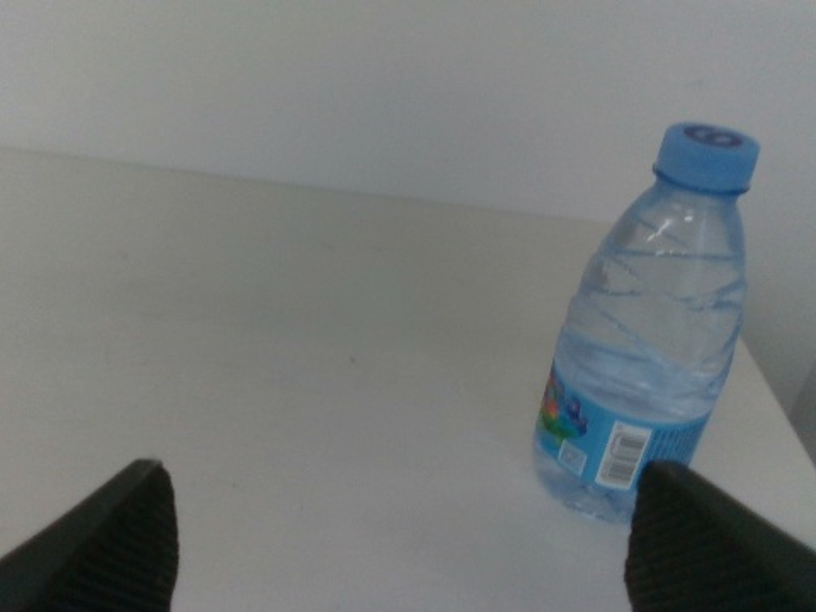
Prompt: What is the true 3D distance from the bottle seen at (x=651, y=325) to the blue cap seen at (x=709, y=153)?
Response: 6.5 cm

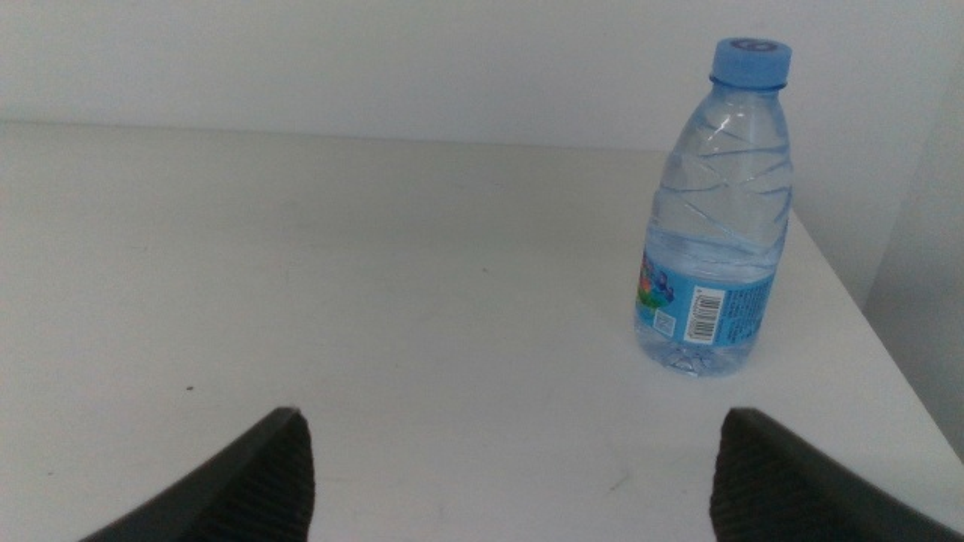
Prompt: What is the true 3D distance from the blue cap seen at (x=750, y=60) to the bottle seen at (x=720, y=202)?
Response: 6.3 cm

